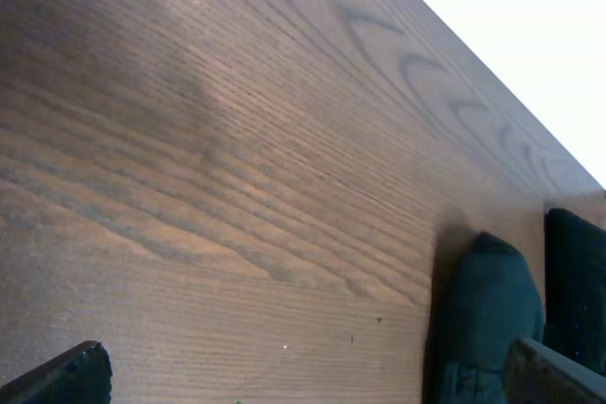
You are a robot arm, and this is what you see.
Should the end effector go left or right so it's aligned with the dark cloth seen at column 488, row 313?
Right.
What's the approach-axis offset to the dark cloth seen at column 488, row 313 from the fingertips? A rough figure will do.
Approximately 24 centimetres.
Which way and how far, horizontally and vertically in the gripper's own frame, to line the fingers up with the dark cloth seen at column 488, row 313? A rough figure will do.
Right by 18 centimetres and down by 19 centimetres.
